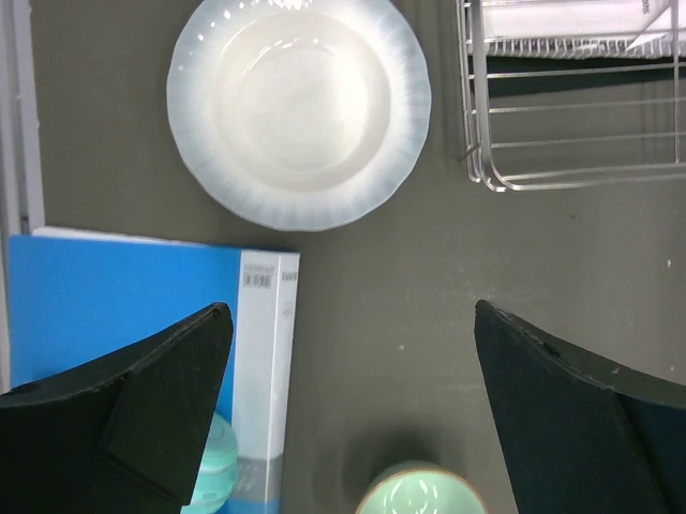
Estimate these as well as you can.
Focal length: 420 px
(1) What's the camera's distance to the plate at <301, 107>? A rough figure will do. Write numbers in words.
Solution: three hundred fifty-seven millimetres
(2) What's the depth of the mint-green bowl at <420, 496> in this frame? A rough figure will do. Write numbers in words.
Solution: three hundred sixty-five millimetres
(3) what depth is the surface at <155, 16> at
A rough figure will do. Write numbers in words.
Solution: three hundred fifty-seven millimetres
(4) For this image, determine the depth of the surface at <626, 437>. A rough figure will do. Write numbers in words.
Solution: sixty-six millimetres
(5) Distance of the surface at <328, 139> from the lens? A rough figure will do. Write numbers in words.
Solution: three hundred sixty millimetres
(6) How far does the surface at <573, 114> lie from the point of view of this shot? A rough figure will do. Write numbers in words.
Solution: three hundred eighty-seven millimetres
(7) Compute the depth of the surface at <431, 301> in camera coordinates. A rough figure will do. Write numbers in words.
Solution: three hundred ninety-two millimetres
